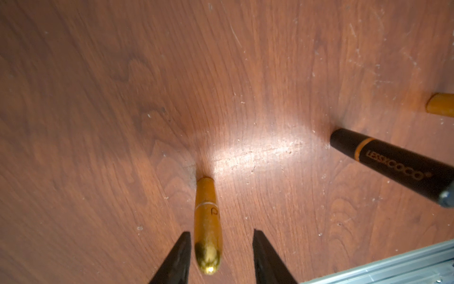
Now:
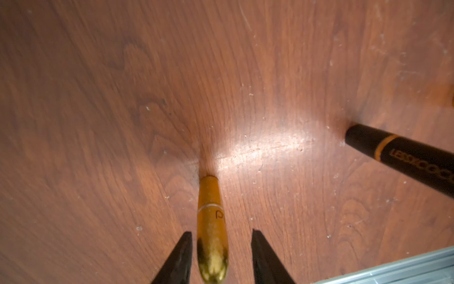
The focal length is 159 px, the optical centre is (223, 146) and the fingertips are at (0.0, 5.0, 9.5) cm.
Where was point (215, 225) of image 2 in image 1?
[210, 221]
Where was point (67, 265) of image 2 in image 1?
[69, 265]
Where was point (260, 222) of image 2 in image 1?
[255, 221]
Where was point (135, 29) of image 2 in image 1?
[139, 47]
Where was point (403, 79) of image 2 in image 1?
[380, 88]
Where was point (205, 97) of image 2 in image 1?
[201, 105]
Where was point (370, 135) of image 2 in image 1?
[350, 138]
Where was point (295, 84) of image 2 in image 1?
[282, 93]
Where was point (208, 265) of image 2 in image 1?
[204, 255]
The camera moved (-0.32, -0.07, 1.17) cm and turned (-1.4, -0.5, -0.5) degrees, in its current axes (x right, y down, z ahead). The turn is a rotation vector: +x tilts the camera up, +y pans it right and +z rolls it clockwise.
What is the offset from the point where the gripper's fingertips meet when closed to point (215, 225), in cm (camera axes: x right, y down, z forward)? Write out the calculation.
In image 1: (210, 221)
Lens distortion: small
With the camera's turn undone = (210, 221) rotated by (1.4, 0.5, 0.5) degrees = (211, 216)
Disparity in y = 216 - 225 = -9 px, too small to triangulate
Depth ≈ 9.5 cm
Right of the camera ≈ -0.5 cm
Down from the camera ≈ 4.4 cm
From the fingertips = (right, down, depth) - fingertips = (-0.5, 4.4, 9.5) - (0.0, 5.0, 9.5) = (-0.5, -0.6, 0.0) cm
Would the fingertips close on that exact spot? yes
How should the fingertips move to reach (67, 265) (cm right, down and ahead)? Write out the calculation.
In image 1: (69, 265)
Lens distortion: small
With the camera's turn undone = (69, 265) rotated by (1.4, 0.5, 0.5) degrees = (73, 257)
Disparity in y = 257 - 265 = -8 px, too small to triangulate
Depth ≈ 16.7 cm
Right of the camera ≈ -16.5 cm
Down from the camera ≈ 11.7 cm
From the fingertips = (right, down, depth) - fingertips = (-16.5, 11.7, 16.7) - (0.0, 5.0, 9.5) = (-16.5, 6.7, 7.2) cm
Would the fingertips close on that exact spot? no
